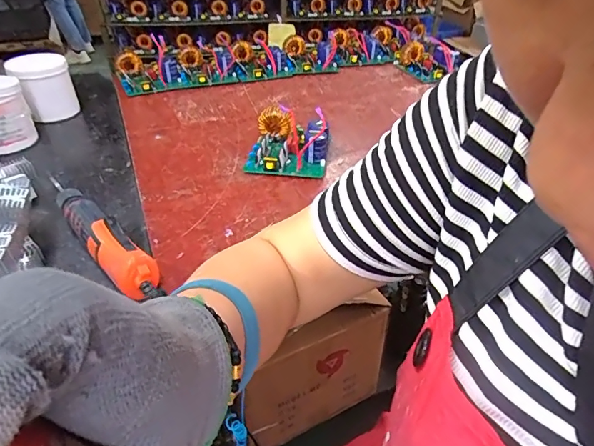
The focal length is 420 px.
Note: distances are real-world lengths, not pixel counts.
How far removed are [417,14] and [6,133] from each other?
4.736 ft

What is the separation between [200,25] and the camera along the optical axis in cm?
154.8

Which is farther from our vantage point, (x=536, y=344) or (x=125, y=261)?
(x=125, y=261)

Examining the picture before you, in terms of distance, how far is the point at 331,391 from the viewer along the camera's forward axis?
947 millimetres

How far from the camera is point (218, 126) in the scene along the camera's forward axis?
782mm

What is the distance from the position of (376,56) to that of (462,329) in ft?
3.33

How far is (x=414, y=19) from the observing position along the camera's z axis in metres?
1.61

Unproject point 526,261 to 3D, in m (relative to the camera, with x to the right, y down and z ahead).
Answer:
(0.112, 0.019, 0.203)

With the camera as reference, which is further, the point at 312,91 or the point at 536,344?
the point at 312,91

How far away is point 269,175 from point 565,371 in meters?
0.49

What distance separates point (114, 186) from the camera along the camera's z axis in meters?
0.64

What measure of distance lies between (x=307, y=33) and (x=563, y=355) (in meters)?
1.57

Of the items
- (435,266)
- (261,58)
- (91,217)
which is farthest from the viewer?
(261,58)

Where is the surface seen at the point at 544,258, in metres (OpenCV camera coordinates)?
(0.118, 0.017, 0.200)

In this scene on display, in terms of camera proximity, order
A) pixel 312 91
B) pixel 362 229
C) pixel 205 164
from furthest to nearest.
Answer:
pixel 312 91 → pixel 205 164 → pixel 362 229

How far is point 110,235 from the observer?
0.46 meters

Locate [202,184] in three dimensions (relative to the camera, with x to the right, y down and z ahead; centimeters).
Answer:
(-13.7, -5.6, 62.3)

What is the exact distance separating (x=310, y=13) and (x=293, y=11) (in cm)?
6.7

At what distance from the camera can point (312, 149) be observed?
2.133 ft

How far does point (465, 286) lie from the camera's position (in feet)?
0.77

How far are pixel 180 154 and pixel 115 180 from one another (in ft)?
0.36

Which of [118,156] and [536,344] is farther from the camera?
[118,156]

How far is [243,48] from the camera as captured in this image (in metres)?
1.03
